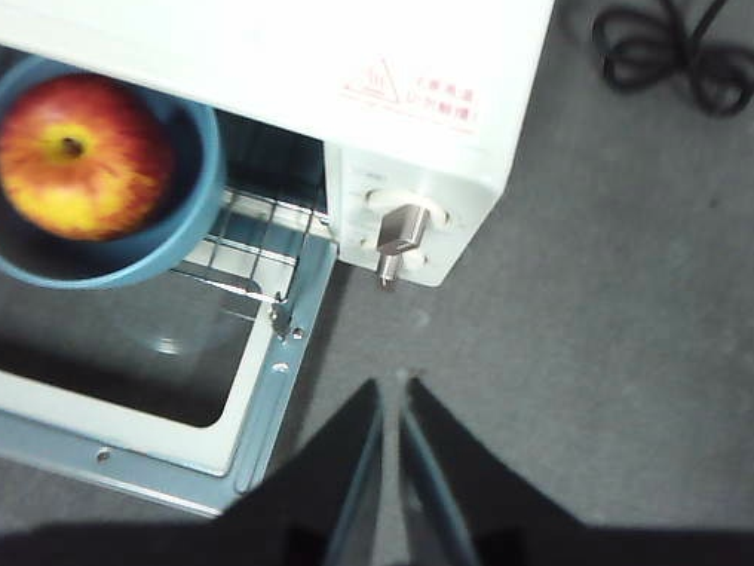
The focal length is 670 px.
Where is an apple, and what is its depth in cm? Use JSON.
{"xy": [82, 152], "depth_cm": 28.8}
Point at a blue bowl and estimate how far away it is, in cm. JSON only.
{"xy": [39, 259], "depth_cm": 30.1}
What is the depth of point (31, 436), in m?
0.356
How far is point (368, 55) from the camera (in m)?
0.252
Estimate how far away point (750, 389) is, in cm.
45.0
